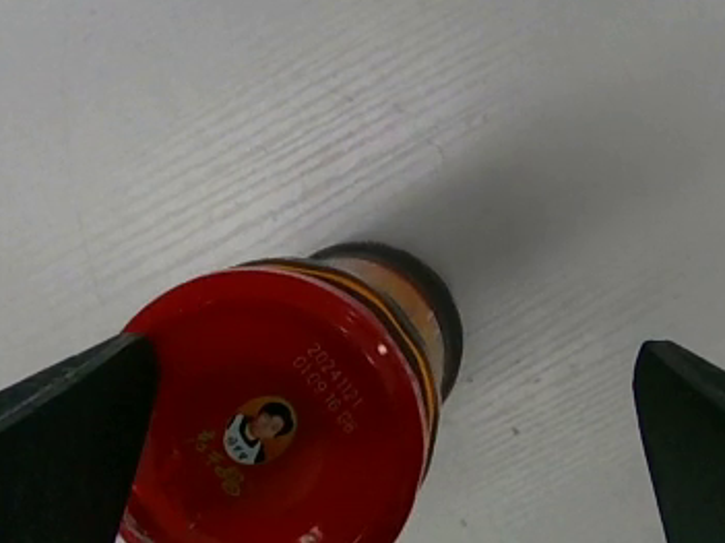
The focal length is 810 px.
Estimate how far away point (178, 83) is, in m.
0.275
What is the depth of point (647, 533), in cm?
29.2
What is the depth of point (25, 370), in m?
0.288
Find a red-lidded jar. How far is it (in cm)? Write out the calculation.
Position in the image: (277, 461)
Edge pixels: (150, 432), (433, 441)
Size in pixels = √((433 - 150)² + (441 - 432)²) = 283 px
True size ≈ 5.2 cm
Depth = focal length × true size / size in pixels = 810 × 5.2 / 283 = 14.9 cm
